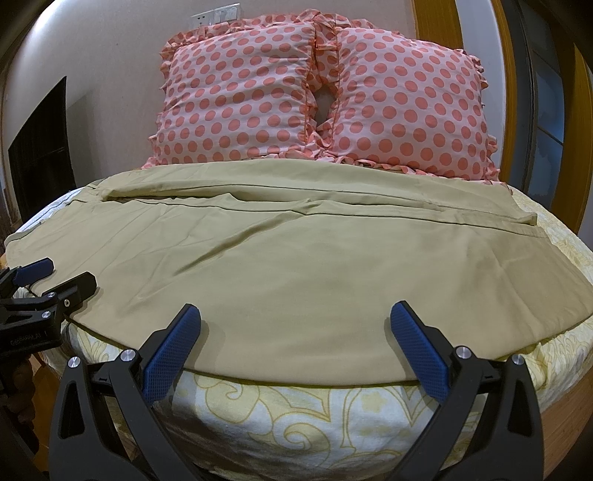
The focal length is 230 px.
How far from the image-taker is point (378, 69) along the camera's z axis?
0.35 meters

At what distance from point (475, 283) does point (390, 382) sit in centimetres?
9.8

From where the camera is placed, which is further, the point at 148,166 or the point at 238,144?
the point at 148,166

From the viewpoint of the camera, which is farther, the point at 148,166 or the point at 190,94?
the point at 148,166

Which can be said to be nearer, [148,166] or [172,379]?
[172,379]

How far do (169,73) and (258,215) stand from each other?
0.61 metres

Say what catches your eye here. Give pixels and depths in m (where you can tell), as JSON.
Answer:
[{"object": "wall outlet", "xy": [217, 14]}, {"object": "bed", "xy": [296, 403], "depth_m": 0.075}]

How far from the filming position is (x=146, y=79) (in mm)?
507

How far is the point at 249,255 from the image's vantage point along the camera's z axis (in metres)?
0.16

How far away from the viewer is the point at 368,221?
207 mm

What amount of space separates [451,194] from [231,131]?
0.45 m

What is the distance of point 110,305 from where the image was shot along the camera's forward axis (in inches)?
4.35

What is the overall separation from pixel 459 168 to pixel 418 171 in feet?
0.33

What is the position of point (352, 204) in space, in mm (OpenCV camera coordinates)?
(63, -41, 246)

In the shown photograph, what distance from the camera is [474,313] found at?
0.10m

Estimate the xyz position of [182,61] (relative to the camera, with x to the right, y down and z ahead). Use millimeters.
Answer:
(-312, -500, 424)

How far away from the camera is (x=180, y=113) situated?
1.501 feet

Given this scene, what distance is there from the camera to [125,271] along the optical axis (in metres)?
0.14
